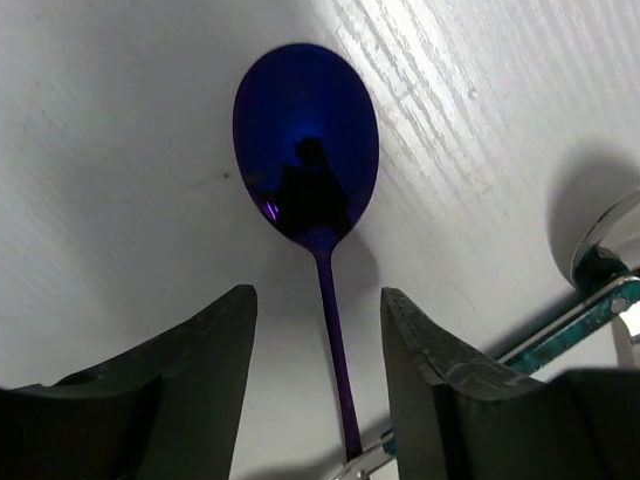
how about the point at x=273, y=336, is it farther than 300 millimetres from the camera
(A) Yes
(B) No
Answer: (B) No
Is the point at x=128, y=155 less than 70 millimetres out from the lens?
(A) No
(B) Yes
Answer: (A) No
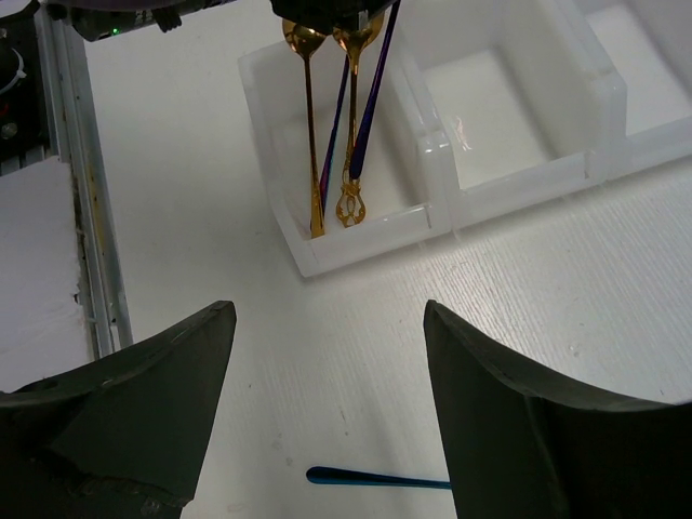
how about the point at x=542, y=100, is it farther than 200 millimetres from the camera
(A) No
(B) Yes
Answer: (B) Yes
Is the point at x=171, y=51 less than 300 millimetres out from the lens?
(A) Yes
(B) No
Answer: (B) No
